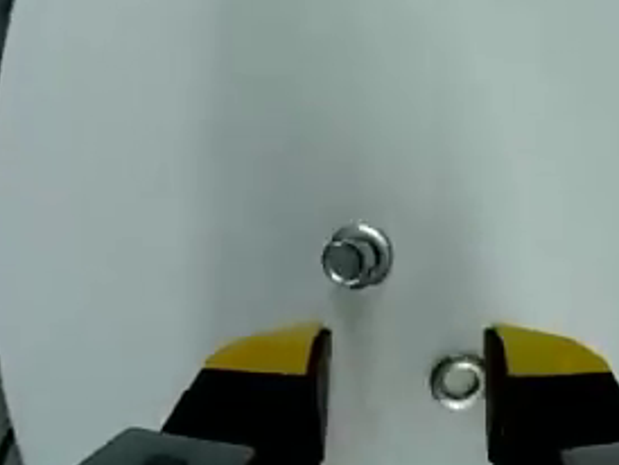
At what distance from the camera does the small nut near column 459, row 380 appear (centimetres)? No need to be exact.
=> roughly 15 cm
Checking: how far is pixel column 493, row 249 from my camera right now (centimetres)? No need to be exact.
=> roughly 15 cm
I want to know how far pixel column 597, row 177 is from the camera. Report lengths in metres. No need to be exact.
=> roughly 0.14 m
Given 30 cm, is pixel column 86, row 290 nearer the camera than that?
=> yes
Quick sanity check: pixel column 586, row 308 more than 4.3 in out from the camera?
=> yes
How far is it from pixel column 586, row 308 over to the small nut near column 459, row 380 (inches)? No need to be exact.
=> roughly 2 in
